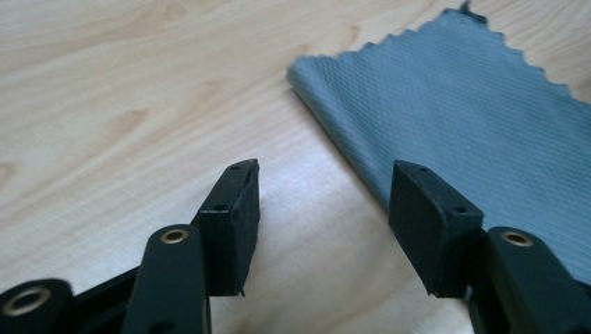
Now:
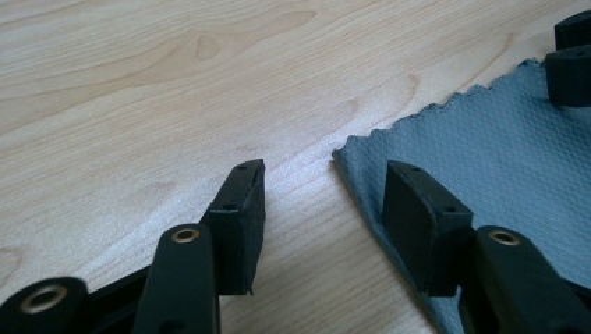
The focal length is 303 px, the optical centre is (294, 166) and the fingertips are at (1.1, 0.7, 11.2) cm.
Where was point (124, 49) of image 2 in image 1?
[101, 14]
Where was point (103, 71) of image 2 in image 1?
[82, 30]
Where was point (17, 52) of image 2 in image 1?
[3, 17]
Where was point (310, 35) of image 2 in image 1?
[265, 0]
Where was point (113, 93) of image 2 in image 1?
[91, 46]
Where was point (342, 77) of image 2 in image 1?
[293, 28]
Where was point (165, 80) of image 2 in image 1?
[138, 35]
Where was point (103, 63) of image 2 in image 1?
[82, 24]
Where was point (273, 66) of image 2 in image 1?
[234, 22]
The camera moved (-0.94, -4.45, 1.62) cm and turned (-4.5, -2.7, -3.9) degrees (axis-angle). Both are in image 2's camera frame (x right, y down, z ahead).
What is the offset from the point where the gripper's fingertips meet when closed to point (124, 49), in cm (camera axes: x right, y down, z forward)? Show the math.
In image 1: (101, 14)
Lens distortion: small
Corrected for the turn = (101, 14) rotated by (4.5, 2.7, 3.9) degrees = (124, -25)
Shift in y = -25 - 49 = -74 px
Pixels from centre = -25 - 166 = -191 px
Depth = (focal length * move down - pixels from centre * move ahead) / shift = (303 * (-4.45) - (-191) * 1.62) / (-74) = (-1348.35 - (-309.42)) / (-74) = -1038.93 / (-74) = 14.0 cm
Right of the camera = (x - centre x) * depth / focal length = (124 - 294) * 14.0 / 303 = -7.9 cm
Down from the camera = (y - centre y) * depth / focal length = (49 - 166) * 14.0 / 303 = -5.4 cm
Offset = (right, down, depth) - fingertips = (-7.9, -5.4, 14.0) - (1.1, 0.7, 11.2) = (-9.0, -6.1, 2.8) cm
Would the fingertips close on that exact spot? no
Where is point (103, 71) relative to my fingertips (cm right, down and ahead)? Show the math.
In image 1: (82, 30)
Lens distortion: small
Corrected for the turn = (82, 30) rotated by (4.5, 2.7, 3.9) degrees = (105, -9)
Shift in y = -9 - 71 = -80 px
Pixels from centre = -9 - 166 = -175 px
Depth = (focal length * move down - pixels from centre * move ahead) / shift = (303 * (-4.45) - (-175) * 1.62) / (-80) = (-1348.35 - (-283.5)) / (-80) = -1064.85 / (-80) = 13.3 cm
Right of the camera = (x - centre x) * depth / focal length = (103 - 294) * 13.3 / 303 = -8.4 cm
Down from the camera = (y - centre y) * depth / focal length = (71 - 166) * 13.3 / 303 = -4.2 cm
Offset = (right, down, depth) - fingertips = (-8.4, -4.2, 13.3) - (1.1, 0.7, 11.2) = (-9.5, -4.9, 2.1) cm
Would the fingertips close on that exact spot? no
